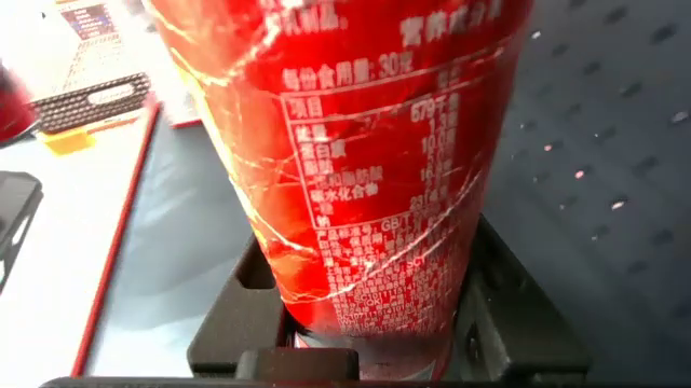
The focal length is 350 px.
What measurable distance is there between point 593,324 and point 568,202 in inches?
2.60

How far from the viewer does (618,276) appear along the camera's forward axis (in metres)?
0.18

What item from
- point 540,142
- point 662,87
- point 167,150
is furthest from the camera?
point 167,150

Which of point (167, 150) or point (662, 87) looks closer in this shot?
point (662, 87)

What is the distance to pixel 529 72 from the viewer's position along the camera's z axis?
8.13 inches

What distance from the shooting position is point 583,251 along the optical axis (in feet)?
0.63

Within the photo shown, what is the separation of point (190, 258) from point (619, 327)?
249 millimetres

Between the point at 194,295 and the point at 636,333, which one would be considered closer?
the point at 636,333

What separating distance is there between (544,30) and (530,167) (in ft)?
0.26

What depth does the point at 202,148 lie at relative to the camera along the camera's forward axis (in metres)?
0.32

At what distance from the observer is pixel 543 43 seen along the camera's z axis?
7.54 inches

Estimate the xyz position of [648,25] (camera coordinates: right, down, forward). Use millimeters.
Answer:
(120, -67, 140)

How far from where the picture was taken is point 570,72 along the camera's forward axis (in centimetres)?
18.0

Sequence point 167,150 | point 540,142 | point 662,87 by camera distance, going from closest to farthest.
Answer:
point 662,87, point 540,142, point 167,150

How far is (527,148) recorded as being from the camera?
223mm

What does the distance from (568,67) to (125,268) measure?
0.29 meters

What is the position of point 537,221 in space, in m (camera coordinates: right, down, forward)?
(0.120, 0.018, 0.221)

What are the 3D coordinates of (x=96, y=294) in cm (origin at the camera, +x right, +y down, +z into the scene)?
(-16.1, 6.6, 22.6)

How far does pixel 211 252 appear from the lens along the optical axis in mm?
239

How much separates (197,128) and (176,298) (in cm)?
18.5

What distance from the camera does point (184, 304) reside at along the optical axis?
21.4cm

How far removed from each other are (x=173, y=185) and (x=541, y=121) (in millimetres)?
272

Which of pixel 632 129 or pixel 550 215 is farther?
pixel 550 215
